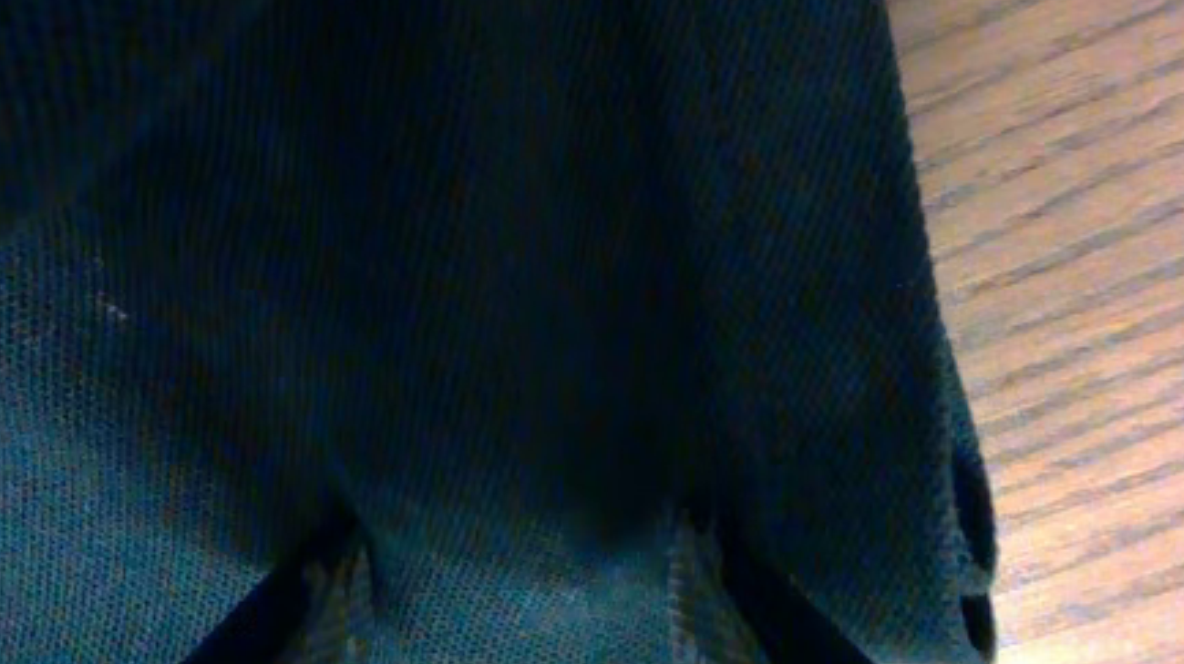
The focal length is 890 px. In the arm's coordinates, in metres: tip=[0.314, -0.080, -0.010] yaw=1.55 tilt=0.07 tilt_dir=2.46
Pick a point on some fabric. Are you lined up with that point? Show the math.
Fabric: pixel (280, 165)
Where the gripper would land: (509, 578)
Error right in the picture ≈ -0.020 m
Error up in the picture ≈ 0.047 m
Picture right, in the arm's axes = (cos(yaw), sin(yaw)) = (cos(1.55), sin(1.55)) = (0.021, 1.000)
Picture up, in the arm's axes = (-sin(yaw), cos(yaw)) = (-1.000, 0.021)
Move = error right · picture right + error up · picture up = -0.020 · (0.021, 1.000) + 0.047 · (-1.000, 0.021) = (-0.047, -0.019) m
New position = tip + move = (0.314, -0.080) + (-0.047, -0.019) = (0.267, -0.099) m
Length of the move = √((-0.047)² + (-0.019)²) = 0.051 m
Lined up (within 0.02 m)? 0.051 ≥ 0.02, so no
